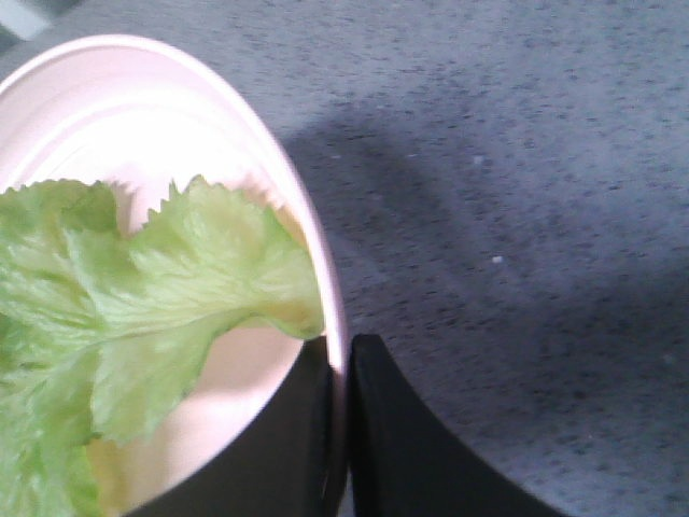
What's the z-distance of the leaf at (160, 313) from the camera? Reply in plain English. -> It's about 15.1 centimeters away.
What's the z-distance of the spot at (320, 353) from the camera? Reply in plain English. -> It's about 10.5 centimeters away.
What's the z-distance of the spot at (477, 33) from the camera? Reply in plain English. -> It's about 26.9 centimeters away.
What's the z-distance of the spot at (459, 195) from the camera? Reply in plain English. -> It's about 24.2 centimeters away.
